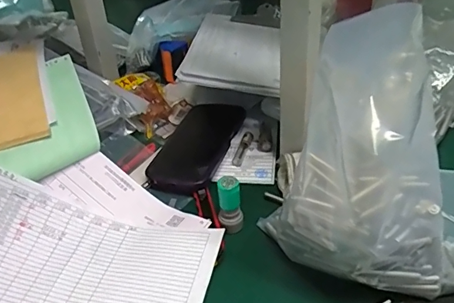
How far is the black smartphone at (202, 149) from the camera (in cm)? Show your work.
Opposite edges: (228, 104), (166, 191)
Actual span across the line of sight ≈ 13.4 cm
Span in pixels = √((228 − 166)² + (191 − 104)²) = 107 px
Focal length ≈ 440 px
Distance from the camera = focal length × actual span / span in pixels = 440 × 13.4 / 107 = 55.1 cm
